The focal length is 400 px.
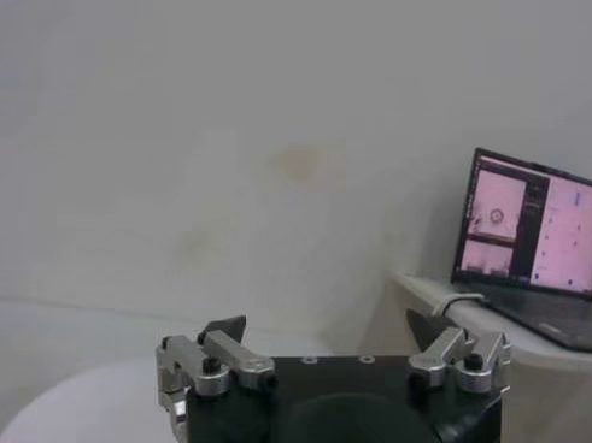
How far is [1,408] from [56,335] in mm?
173

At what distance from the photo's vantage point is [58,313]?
643mm

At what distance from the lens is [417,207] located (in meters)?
0.776

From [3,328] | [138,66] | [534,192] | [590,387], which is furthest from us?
[590,387]

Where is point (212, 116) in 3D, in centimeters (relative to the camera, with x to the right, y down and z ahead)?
(-14.0, -17.7, 67.8)

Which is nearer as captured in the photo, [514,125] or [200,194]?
[200,194]

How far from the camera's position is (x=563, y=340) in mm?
490

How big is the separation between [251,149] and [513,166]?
0.481 m

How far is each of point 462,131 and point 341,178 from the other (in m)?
0.263

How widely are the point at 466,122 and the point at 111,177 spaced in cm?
65.7

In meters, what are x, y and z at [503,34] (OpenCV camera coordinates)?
(0.401, -0.363, 0.755)

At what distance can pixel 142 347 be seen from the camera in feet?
1.939

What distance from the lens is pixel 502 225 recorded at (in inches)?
28.38

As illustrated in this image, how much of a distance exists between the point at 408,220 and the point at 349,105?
0.250 m

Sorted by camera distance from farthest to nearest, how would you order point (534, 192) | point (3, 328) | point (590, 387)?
point (590, 387) → point (534, 192) → point (3, 328)

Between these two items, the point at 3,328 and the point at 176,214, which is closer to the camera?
the point at 3,328

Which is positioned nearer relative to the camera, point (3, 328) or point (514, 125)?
point (3, 328)

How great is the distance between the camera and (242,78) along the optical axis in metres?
0.677

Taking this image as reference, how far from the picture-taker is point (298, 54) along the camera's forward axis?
68.8 cm

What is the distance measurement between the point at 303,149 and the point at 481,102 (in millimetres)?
371

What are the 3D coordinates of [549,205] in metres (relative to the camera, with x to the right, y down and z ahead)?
(0.489, -0.032, 0.746)

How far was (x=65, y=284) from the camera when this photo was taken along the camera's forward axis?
67.4 cm

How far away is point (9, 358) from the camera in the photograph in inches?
19.73
